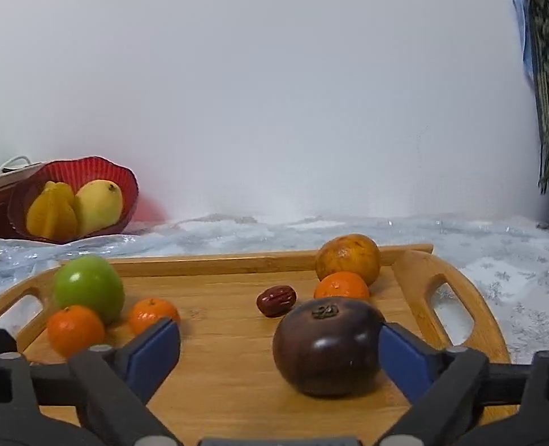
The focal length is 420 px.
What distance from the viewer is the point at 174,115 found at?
27.71 inches

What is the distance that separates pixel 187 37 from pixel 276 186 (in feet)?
0.99

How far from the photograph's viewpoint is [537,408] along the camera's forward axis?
0.06 meters

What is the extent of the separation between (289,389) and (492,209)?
1.985 feet

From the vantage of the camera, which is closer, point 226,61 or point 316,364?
point 316,364

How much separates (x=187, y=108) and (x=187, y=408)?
576 mm

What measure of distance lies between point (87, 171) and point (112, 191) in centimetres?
15.4

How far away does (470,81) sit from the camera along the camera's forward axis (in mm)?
631

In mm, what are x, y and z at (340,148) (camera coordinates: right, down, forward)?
(109, -124, 689)

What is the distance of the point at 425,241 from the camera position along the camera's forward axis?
18.96 inches

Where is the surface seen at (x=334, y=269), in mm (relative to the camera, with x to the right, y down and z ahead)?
(45, 35, 312)

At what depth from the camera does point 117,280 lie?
0.31 m

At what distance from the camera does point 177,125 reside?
708 millimetres

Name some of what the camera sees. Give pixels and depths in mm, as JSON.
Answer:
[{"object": "wooden tray", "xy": [228, 372], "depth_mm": 249}, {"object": "dark purple fruit", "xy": [328, 346], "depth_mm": 205}]

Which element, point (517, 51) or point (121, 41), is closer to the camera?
point (517, 51)

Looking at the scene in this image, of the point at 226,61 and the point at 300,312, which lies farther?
the point at 226,61

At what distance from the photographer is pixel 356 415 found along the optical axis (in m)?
0.20

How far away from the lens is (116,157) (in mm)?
735
